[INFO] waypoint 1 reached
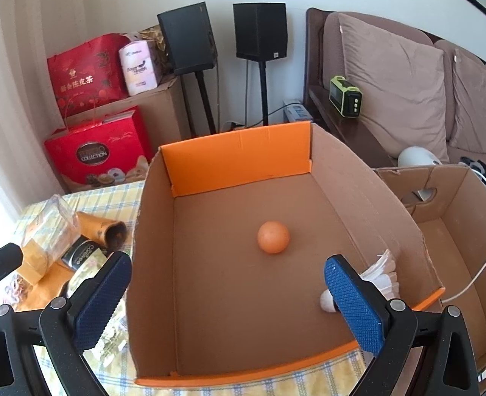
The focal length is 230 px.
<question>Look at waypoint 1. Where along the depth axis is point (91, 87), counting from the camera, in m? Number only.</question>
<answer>0.509</answer>
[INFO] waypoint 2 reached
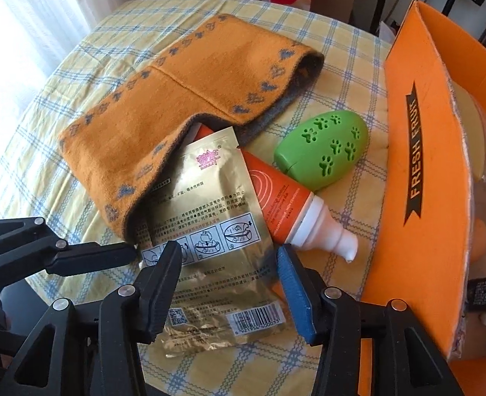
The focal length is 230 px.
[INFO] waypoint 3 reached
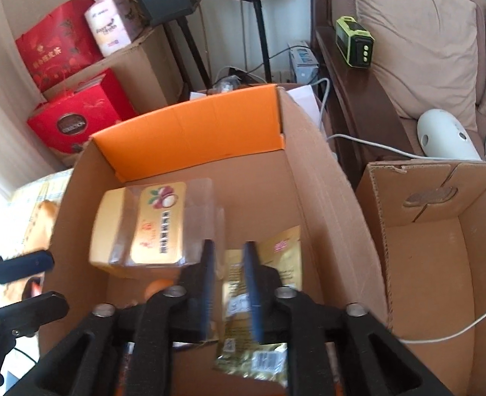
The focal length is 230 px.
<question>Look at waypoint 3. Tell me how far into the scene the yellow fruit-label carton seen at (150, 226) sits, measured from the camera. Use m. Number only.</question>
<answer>0.190</answer>
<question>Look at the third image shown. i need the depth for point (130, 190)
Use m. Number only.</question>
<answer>0.216</answer>
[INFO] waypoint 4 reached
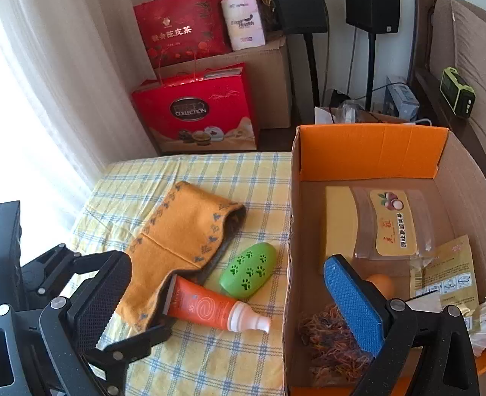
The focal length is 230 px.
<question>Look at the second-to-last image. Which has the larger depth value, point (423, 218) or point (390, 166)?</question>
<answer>point (423, 218)</answer>
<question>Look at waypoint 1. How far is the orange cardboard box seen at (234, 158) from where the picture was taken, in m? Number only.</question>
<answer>0.346</answer>
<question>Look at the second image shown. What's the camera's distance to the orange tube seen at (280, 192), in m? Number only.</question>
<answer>0.119</answer>
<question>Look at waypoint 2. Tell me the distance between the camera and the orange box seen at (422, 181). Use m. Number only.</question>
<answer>0.094</answer>
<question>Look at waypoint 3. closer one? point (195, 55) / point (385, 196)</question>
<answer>point (385, 196)</answer>
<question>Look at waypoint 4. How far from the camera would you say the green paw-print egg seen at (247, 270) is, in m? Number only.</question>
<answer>0.243</answer>
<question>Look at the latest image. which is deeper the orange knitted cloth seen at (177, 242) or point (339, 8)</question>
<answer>point (339, 8)</answer>
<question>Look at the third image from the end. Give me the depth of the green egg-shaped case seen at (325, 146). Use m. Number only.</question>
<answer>0.133</answer>
